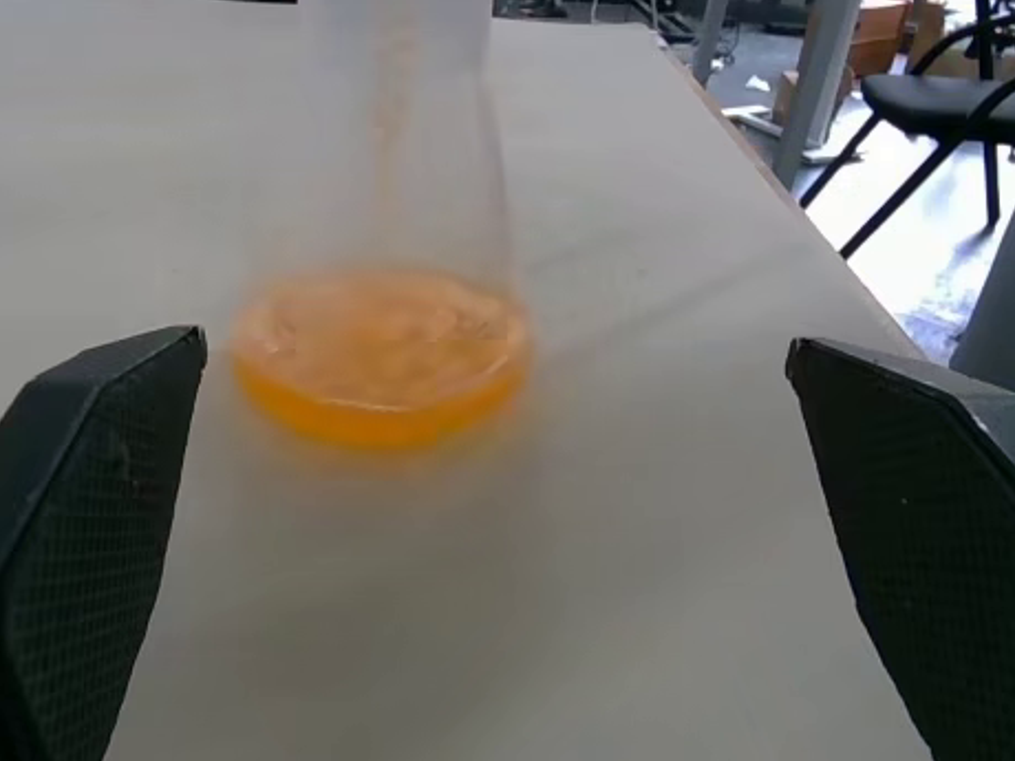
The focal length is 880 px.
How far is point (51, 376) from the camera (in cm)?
7.7
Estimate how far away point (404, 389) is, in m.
0.247
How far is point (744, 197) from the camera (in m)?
0.425
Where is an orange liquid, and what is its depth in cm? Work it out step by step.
Pixel: (360, 358)
Edge pixels: (234, 360), (526, 360)
Apparent span = 526 − 234 = 292 px
Physical span ≈ 8.7 cm
Depth = focal length × physical span / apparent span = 880 × 8.7 / 292 = 26.2 cm
